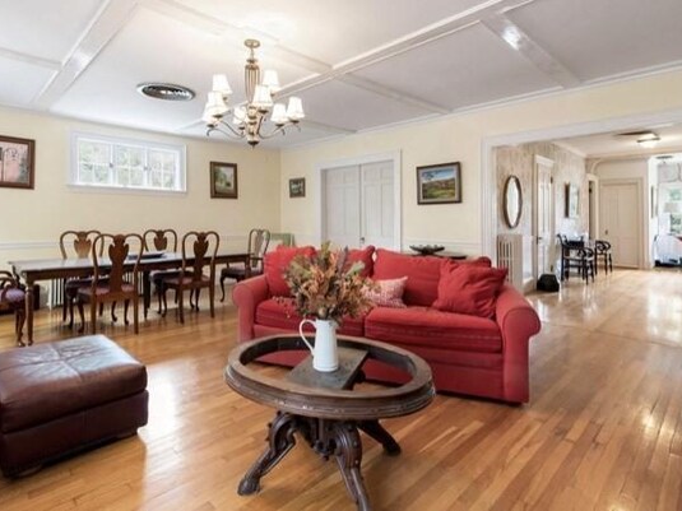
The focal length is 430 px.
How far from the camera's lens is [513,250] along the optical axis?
578 cm

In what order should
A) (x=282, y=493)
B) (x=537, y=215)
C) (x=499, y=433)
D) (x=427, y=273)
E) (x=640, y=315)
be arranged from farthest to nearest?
(x=537, y=215)
(x=640, y=315)
(x=427, y=273)
(x=499, y=433)
(x=282, y=493)

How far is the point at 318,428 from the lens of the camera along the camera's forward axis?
1862 mm

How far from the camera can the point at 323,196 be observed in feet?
24.9

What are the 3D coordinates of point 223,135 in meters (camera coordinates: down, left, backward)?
(-1.91, 1.87, -6.85)

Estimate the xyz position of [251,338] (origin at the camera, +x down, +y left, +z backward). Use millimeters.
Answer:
(688, 739, -3549)

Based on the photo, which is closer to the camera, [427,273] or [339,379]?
[339,379]

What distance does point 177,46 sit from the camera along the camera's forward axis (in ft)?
11.2

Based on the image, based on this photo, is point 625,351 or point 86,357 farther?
point 625,351

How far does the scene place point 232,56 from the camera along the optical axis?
11.9ft

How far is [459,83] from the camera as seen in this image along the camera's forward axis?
440 cm

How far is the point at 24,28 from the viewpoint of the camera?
3157mm

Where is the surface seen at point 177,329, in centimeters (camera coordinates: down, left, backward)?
(77, 170, -448)

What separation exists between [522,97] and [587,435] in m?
3.84

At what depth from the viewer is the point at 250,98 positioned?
367 cm

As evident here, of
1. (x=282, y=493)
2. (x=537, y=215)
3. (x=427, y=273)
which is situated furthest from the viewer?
(x=537, y=215)

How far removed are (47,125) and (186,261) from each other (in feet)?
8.82

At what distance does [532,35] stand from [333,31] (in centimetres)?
154

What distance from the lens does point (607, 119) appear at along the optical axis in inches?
170

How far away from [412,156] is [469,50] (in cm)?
253

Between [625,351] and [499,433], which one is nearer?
[499,433]

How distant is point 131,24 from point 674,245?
11845 millimetres

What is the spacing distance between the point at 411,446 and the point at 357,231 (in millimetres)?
5322
